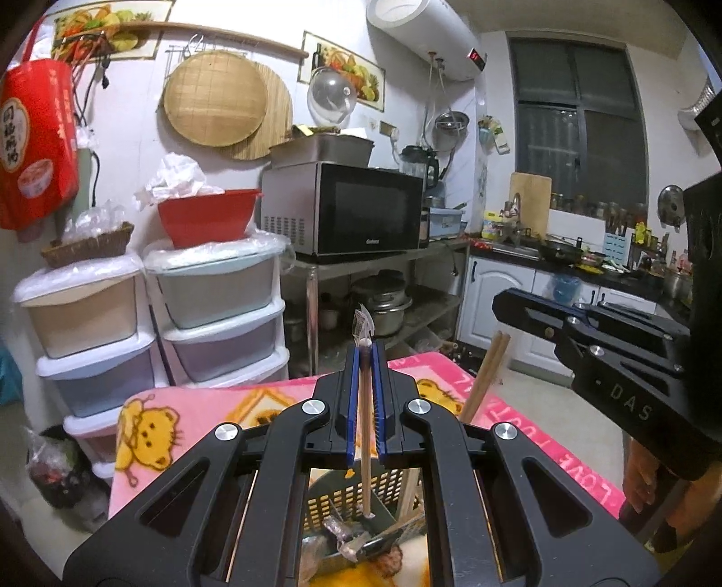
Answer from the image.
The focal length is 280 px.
camera-to-surface at (463, 299) distance: 1.66 meters
distance camera to the surface at (455, 320): 1.72 meters
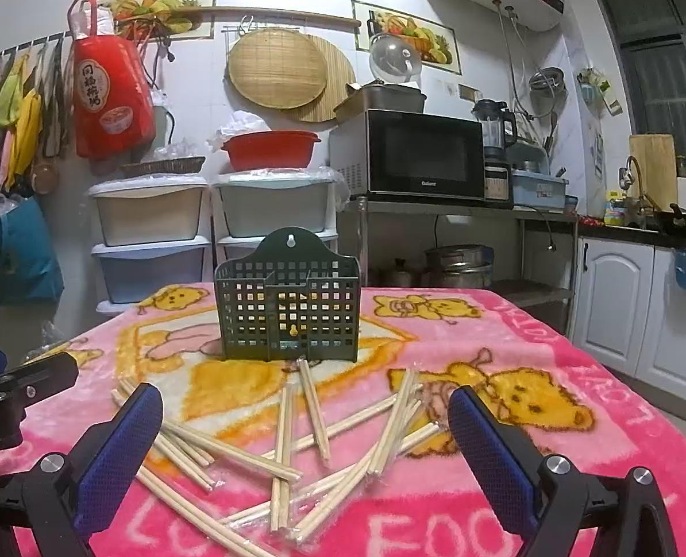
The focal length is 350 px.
camera-to-chopsticks near (286, 455) distance: 0.24 meters
distance camera to the surface at (199, 415): 0.29 meters
